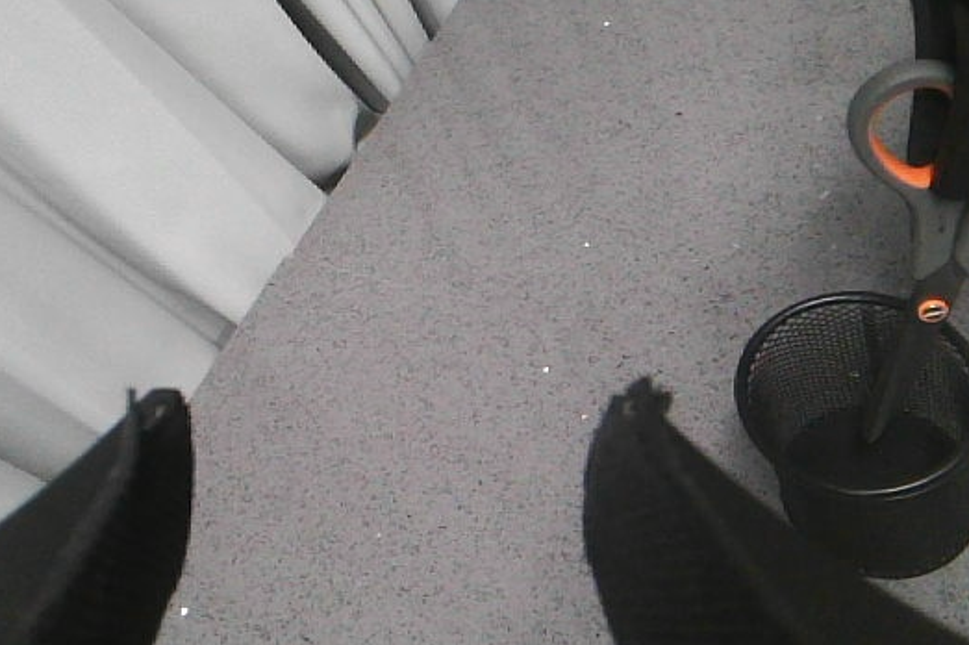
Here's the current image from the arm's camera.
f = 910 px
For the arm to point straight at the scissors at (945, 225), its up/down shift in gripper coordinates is 4 cm down.
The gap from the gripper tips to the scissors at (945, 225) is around 25 cm.
